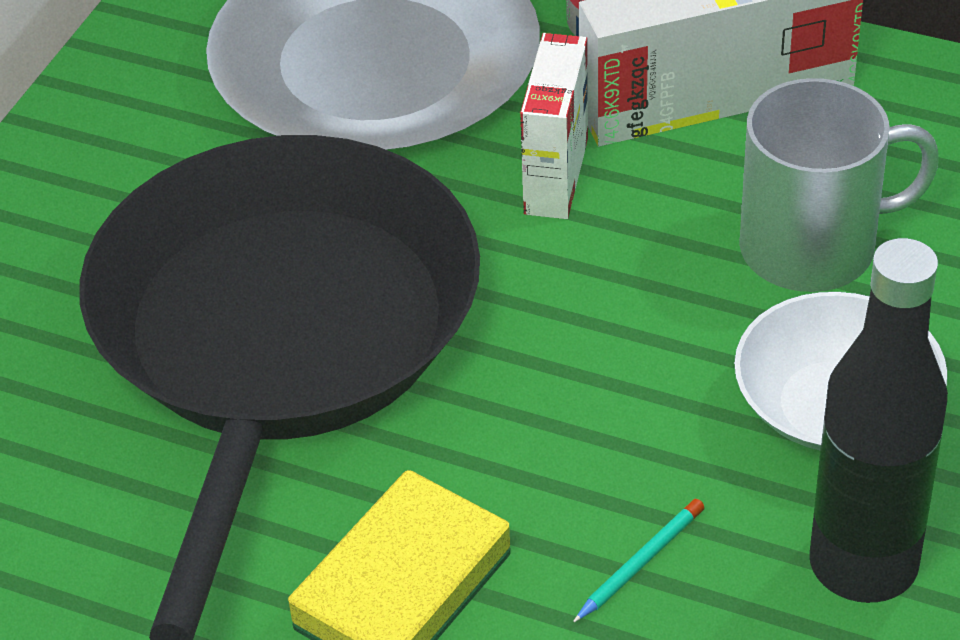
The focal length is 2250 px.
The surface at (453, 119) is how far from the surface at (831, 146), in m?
0.25 m
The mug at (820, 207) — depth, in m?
1.32 m
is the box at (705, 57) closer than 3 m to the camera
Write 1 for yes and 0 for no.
1
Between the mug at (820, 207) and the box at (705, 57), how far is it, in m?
0.17 m
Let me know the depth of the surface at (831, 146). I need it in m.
1.39 m
